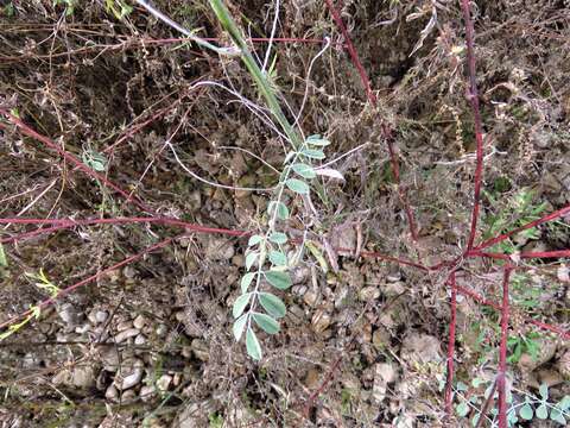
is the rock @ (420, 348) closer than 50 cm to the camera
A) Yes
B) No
B) No
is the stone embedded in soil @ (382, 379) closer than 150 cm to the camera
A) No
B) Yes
B) Yes
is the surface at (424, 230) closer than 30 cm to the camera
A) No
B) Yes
A) No
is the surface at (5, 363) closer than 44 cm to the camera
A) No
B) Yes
A) No
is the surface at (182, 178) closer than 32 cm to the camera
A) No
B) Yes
A) No
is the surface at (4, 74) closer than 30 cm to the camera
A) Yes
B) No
B) No
